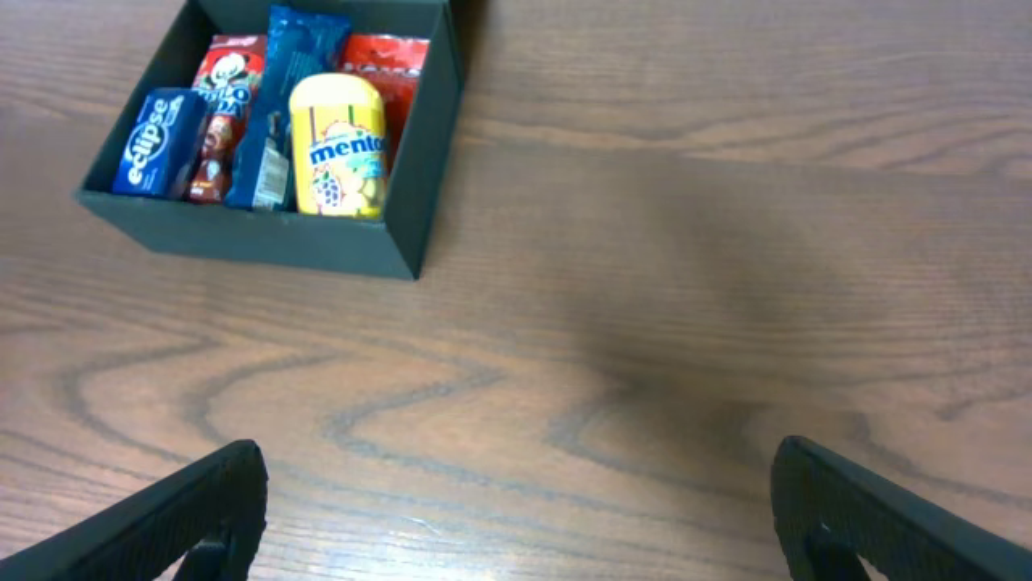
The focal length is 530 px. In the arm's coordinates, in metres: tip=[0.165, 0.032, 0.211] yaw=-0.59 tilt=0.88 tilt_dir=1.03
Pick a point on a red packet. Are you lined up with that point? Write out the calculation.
Red packet: pixel (381, 57)
Going straight down, the gripper lands at: (539, 520)
Offset right in the picture ≈ -0.109 m
Offset up in the picture ≈ 0.310 m
Picture right, in the arm's axes = (cos(yaw), sin(yaw)) = (cos(-0.59), sin(-0.59)) = (0.831, -0.556)
Picture up, in the arm's axes = (-sin(yaw), cos(yaw)) = (0.556, 0.831)
Move = offset right × picture right + offset up × picture up = -0.109 × (0.831, -0.556) + 0.310 × (0.556, 0.831) = (0.082, 0.318) m
New position = tip + move = (0.165, 0.032) + (0.082, 0.318) = (0.247, 0.350) m
Length of the move = √(0.082² + 0.318²) = 0.328 m
Lined up (within 0.02 m)? 0.328 ≥ 0.02, so no
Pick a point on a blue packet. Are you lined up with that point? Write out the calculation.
Blue packet: pixel (158, 155)
Going straight down, the gripper lands at: (539, 520)
Offset right in the picture ≈ -0.232 m
Offset up in the picture ≈ 0.206 m
Picture right, in the arm's axes = (cos(yaw), sin(yaw)) = (cos(-0.59), sin(-0.59)) = (0.831, -0.556)
Picture up, in the arm's axes = (-sin(yaw), cos(yaw)) = (0.556, 0.831)
Move = offset right × picture right + offset up × picture up = -0.232 × (0.831, -0.556) + 0.206 × (0.556, 0.831) = (-0.078, 0.300) m
New position = tip + move = (0.165, 0.032) + (-0.078, 0.300) = (0.087, 0.332) m
Length of the move = √((-0.078)² + 0.300²) = 0.310 m
Lined up (within 0.02 m)? 0.310 ≥ 0.02, so no
